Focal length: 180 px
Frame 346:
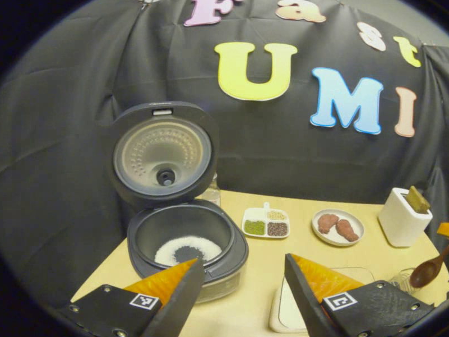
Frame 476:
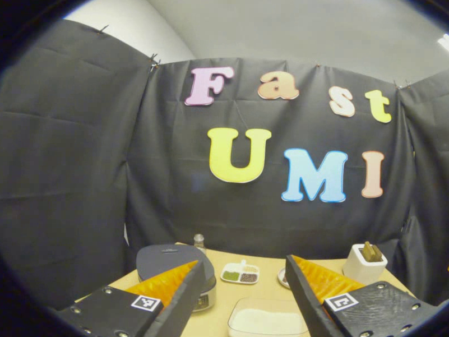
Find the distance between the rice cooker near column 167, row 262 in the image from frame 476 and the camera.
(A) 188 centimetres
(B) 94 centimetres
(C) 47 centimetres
C
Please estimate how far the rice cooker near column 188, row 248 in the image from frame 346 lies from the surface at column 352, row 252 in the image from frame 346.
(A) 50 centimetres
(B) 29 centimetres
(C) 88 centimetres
A
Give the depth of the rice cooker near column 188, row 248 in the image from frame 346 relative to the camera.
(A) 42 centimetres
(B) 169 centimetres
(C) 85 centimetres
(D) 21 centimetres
A
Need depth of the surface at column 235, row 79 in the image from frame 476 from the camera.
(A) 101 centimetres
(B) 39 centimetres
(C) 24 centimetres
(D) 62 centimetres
A
